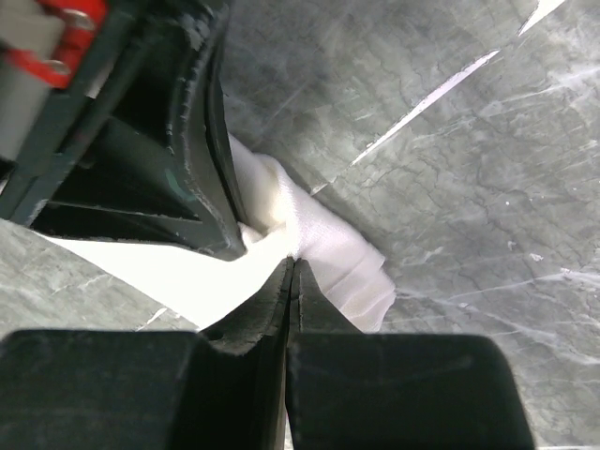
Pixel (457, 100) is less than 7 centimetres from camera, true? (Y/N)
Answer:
N
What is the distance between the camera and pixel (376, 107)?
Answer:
The z-distance from the camera to pixel (376, 107) is 14.2 centimetres.
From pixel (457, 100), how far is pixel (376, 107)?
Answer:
Pixel (457, 100) and pixel (376, 107) sit about 2.9 centimetres from each other.
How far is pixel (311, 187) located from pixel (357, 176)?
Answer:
Straight-line distance, pixel (311, 187) to pixel (357, 176): 2.1 centimetres.
